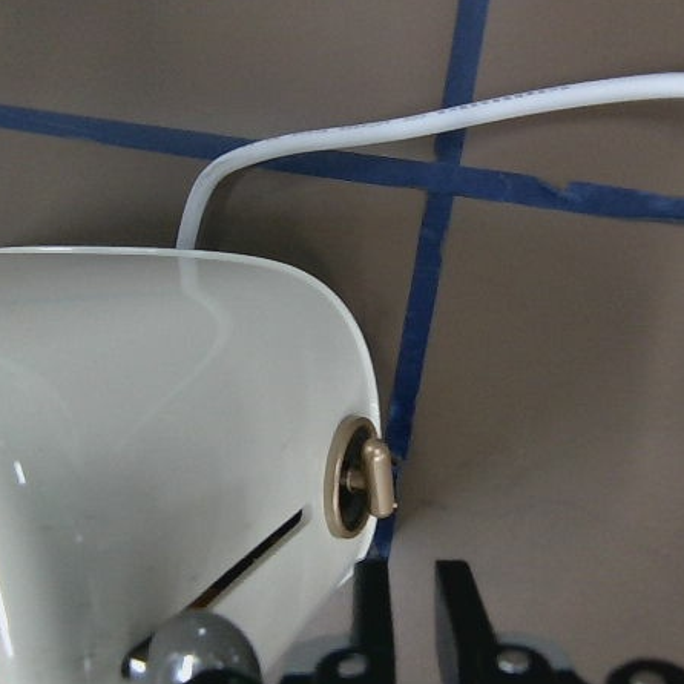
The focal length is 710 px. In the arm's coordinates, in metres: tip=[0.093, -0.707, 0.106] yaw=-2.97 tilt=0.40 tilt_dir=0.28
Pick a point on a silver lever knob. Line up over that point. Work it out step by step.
Silver lever knob: pixel (195, 641)
Going straight down, the gripper lands at: (506, 472)
Error right in the picture ≈ -0.028 m
Error up in the picture ≈ 0.009 m (measured parallel to the ground, though from here the point appears below the landing spot)
Picture right, in the arm's axes = (cos(yaw), sin(yaw)) = (cos(-2.97), sin(-2.97)) = (-0.985, -0.171)
Picture up, in the arm's axes = (-sin(yaw), cos(yaw)) = (0.171, -0.985)
Move = error right · picture right + error up · picture up = -0.028 · (-0.985, -0.171) + 0.009 · (0.171, -0.985) = (0.029, -0.004) m
Target = tip + move = (0.093, -0.707) + (0.029, -0.004) = (0.122, -0.711) m
Distance to move = √(0.029² + (-0.004)²) = 0.029 m
Lined up to begin with (within 0.02 m)? 0.029 ≥ 0.02, so no
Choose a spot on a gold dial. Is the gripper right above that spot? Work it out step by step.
Gold dial: pixel (364, 496)
Going straight down, the gripper lands at: (506, 472)
Error right in the picture ≈ -0.036 m
Error up in the picture ≈ 0.002 m
Picture right, in the arm's axes = (cos(yaw), sin(yaw)) = (cos(-2.97), sin(-2.97)) = (-0.985, -0.171)
Picture up, in the arm's axes = (-sin(yaw), cos(yaw)) = (0.171, -0.985)
Move = error right · picture right + error up · picture up = -0.036 · (-0.985, -0.171) + 0.002 · (0.171, -0.985) = (0.036, 0.004) m
Target = tip + move = (0.093, -0.707) + (0.036, 0.004) = (0.129, -0.703) m
Distance to move = √(0.036² + 0.004²) = 0.036 m
Lined up (within 0.02 m)? 0.036 ≥ 0.02, so no
